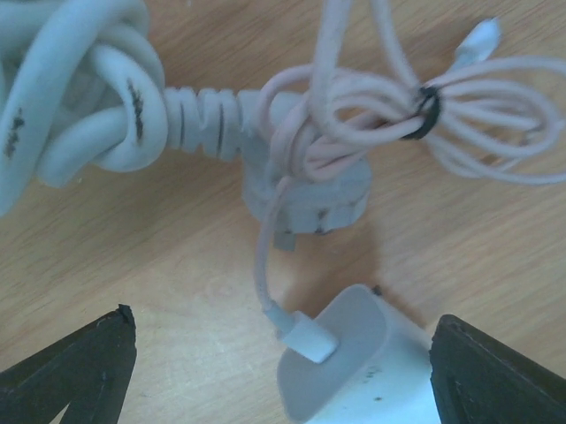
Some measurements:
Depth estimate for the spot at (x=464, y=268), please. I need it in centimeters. Approx. 12.4 centimetres.
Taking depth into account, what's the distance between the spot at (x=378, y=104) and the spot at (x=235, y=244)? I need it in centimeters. Approx. 6.5 centimetres.
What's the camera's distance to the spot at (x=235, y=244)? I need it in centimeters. Approx. 11.7 centimetres.
